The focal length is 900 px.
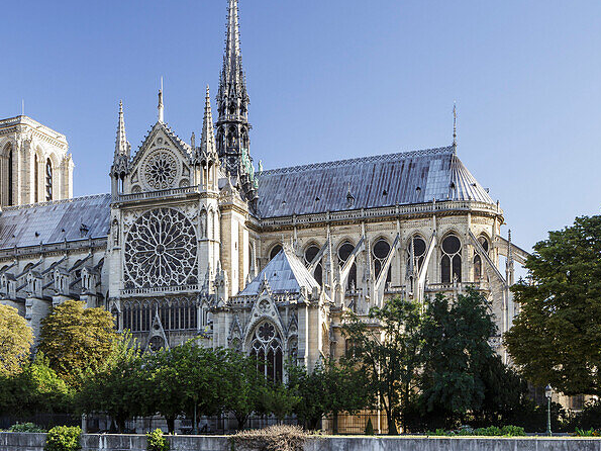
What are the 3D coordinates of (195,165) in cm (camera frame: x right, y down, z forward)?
(-646, -369, 5545)

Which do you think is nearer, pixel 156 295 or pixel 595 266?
pixel 595 266

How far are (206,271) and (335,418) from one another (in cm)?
1726

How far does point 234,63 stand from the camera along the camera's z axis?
223ft

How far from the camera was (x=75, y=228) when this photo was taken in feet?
225

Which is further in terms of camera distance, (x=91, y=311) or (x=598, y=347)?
(x=91, y=311)

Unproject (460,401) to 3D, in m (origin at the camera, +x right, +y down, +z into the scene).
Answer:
(6.07, 6.70, 34.05)

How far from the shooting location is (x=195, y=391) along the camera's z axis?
32582 mm

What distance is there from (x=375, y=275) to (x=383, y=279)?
16.8 feet

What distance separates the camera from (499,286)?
5058 centimetres

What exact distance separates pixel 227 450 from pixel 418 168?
119 feet

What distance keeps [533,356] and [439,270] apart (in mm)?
21401

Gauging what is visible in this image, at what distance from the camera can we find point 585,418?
109 feet

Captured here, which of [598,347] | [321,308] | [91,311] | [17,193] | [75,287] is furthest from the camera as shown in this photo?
[17,193]

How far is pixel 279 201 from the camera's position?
62.5 m

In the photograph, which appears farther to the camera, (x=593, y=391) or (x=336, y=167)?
(x=336, y=167)

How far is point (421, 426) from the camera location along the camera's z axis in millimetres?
35911

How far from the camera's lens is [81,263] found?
206ft

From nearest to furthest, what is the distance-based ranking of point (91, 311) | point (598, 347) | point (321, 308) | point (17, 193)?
point (598, 347) → point (321, 308) → point (91, 311) → point (17, 193)

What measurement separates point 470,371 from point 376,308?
6436 millimetres

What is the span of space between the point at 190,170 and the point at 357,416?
22.6 meters

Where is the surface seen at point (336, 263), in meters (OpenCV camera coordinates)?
(2.30, 2.40, 56.89)

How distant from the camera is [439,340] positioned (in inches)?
1443
